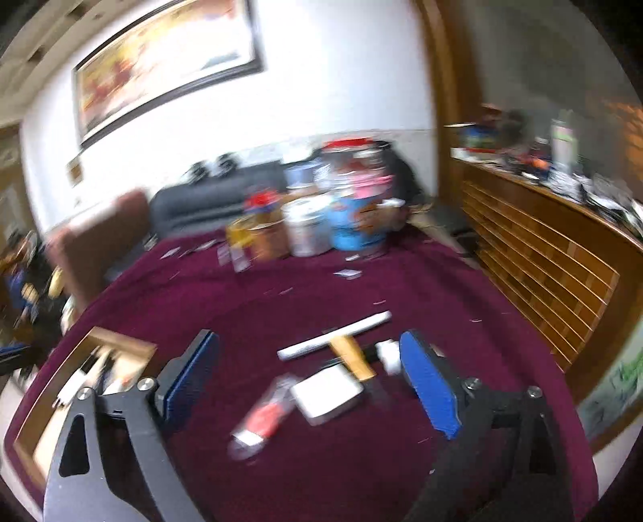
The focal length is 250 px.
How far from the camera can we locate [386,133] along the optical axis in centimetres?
148.0

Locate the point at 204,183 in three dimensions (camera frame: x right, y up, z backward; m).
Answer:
(-0.678, 0.523, -1.463)

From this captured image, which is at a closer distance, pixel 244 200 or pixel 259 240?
pixel 259 240

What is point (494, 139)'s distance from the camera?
81.7 centimetres

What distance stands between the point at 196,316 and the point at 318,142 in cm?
147.3

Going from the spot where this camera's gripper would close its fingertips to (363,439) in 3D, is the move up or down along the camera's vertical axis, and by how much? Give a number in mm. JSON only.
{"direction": "down", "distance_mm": 127}

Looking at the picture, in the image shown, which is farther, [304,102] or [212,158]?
[212,158]

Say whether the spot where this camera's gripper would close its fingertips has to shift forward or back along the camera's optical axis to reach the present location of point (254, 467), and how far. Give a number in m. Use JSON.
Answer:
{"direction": "forward", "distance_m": 0.040}

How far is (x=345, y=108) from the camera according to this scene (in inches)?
55.42

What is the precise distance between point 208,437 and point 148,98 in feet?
6.875

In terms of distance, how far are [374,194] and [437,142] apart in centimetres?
127.6

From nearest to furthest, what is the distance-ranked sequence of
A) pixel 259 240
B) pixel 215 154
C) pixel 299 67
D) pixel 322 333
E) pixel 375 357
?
pixel 375 357 < pixel 322 333 < pixel 259 240 < pixel 299 67 < pixel 215 154

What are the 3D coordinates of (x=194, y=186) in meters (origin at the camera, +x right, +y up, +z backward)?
(-0.753, 0.511, -1.464)

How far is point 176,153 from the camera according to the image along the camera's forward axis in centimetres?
150.9

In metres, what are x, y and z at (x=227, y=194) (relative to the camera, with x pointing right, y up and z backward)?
(-0.496, 0.428, -1.432)

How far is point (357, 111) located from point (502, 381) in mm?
1686

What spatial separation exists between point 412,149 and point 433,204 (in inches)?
21.92

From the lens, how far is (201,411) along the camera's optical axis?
227 mm

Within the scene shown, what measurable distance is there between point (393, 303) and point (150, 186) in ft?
6.499

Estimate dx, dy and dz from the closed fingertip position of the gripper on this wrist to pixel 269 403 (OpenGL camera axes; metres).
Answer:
(-0.042, -0.112, -0.103)

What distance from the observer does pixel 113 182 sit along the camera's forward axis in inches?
61.14

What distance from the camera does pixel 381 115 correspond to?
1.423m

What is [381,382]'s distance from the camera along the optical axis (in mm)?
240

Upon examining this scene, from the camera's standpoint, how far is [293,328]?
0.337 meters

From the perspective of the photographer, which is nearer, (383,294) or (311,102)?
(383,294)

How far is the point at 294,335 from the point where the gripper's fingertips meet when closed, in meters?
0.204

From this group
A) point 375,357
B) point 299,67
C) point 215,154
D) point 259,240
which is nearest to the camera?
point 375,357
